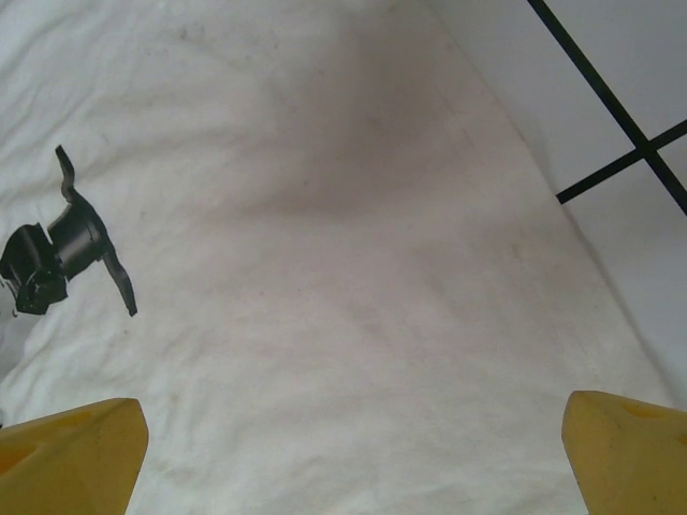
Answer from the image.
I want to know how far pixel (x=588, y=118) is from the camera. approximately 14.2 centimeters
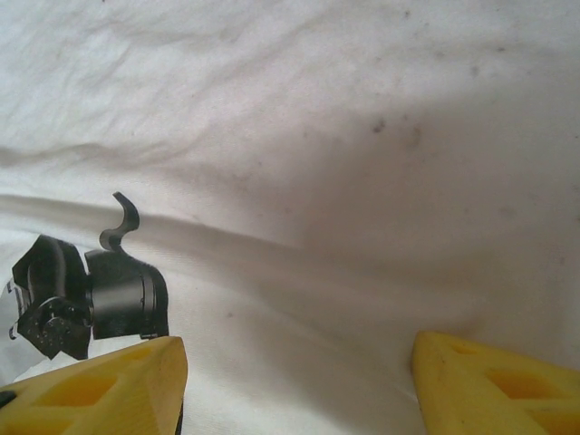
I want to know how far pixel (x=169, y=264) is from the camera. approximately 14.4 centimeters
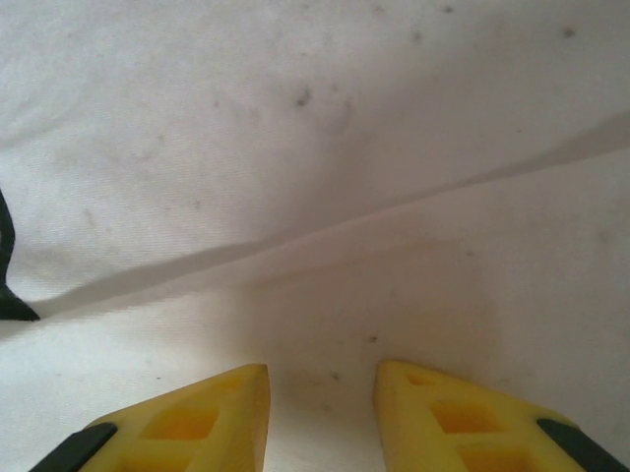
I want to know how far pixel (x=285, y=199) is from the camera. approximately 10.1 centimeters
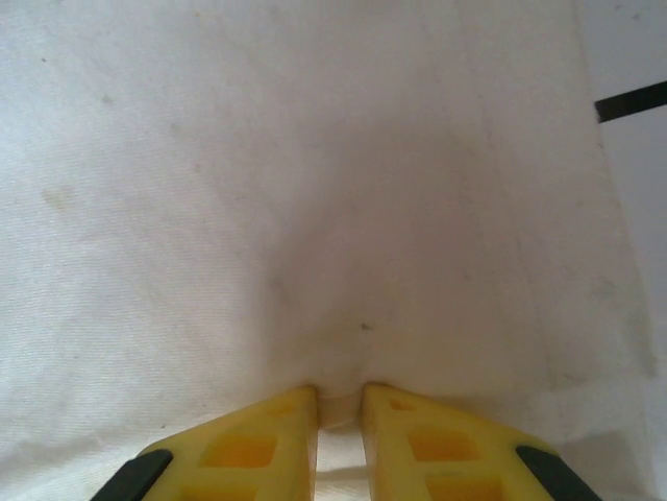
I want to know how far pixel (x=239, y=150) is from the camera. approximately 8.5 centimeters
